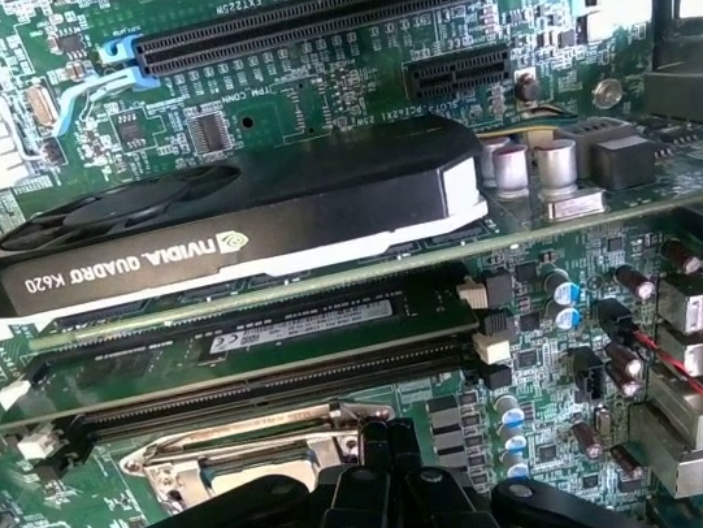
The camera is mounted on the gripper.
Seen from the camera, the metal-framed socket seen at (235, 462) lies at a depth of 18.5 cm.
The extra depth of the point at (98, 173) over the black NVIDIA graphics card seen at (230, 216) is 6.6 cm.
In this image, the depth of the green motherboard seen at (321, 91) is roughly 14.0 cm.
The distance between the lens and the point at (626, 148) is 8.6 cm.
